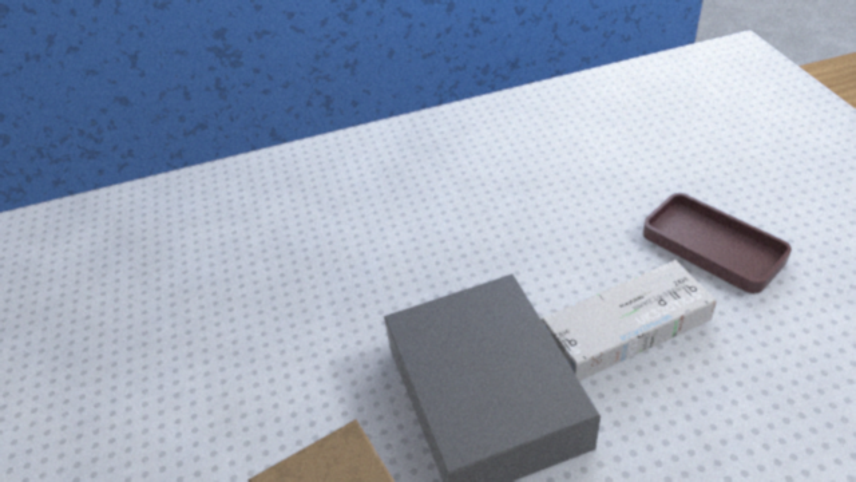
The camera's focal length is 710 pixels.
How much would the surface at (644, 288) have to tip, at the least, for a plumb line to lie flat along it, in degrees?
90
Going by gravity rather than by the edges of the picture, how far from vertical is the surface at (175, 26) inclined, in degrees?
0
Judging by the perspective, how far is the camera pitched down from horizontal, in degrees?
45
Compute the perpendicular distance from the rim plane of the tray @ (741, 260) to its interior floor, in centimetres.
0.8
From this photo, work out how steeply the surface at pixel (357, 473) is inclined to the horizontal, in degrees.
0
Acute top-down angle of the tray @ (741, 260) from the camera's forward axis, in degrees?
39
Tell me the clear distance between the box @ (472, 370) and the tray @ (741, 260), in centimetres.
9.9
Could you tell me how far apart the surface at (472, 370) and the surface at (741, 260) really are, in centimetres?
18.5
